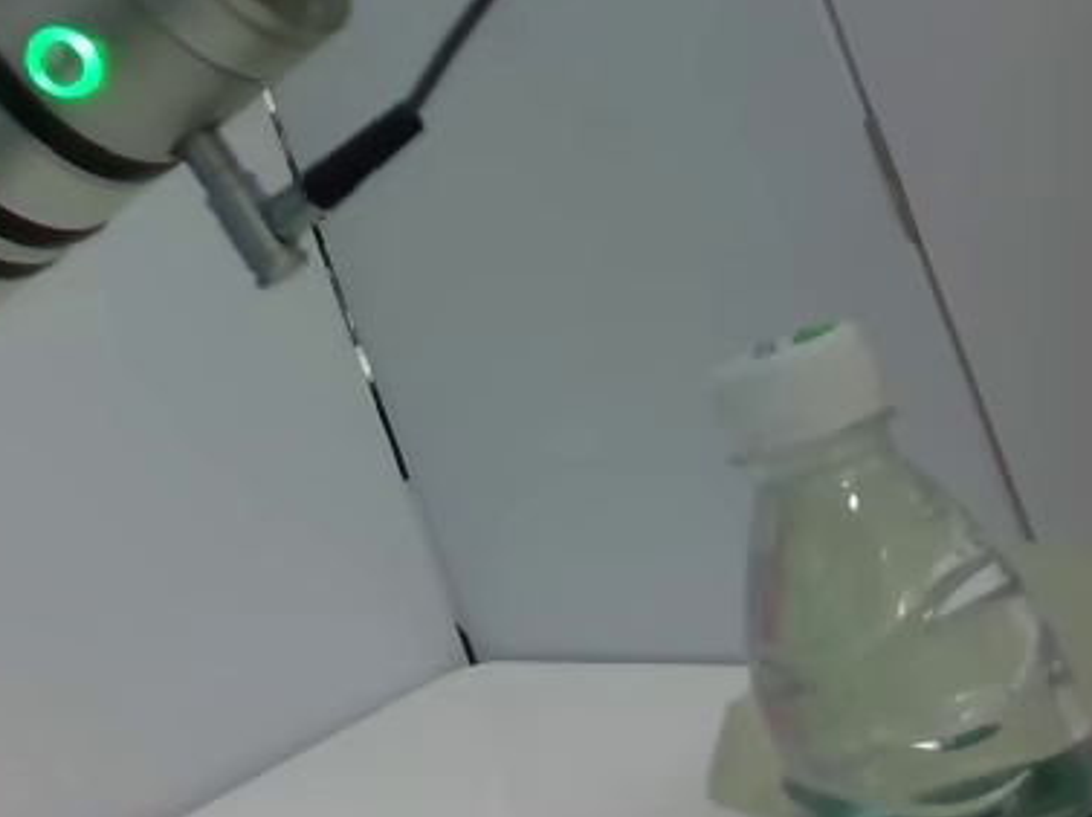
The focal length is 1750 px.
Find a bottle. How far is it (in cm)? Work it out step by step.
Location: (934, 734)
Endpoints: (753, 690), (1024, 594)
Size in the image = √((1024 − 753)² + (690 − 594)²) = 288 px
True size ≈ 5.4 cm
Distance from the camera = focal length × true size ÷ size in the image = 1750 × 5.4 ÷ 288 = 32.8 cm
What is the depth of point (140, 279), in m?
0.924
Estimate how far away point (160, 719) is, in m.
0.888
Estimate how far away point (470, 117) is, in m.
0.826
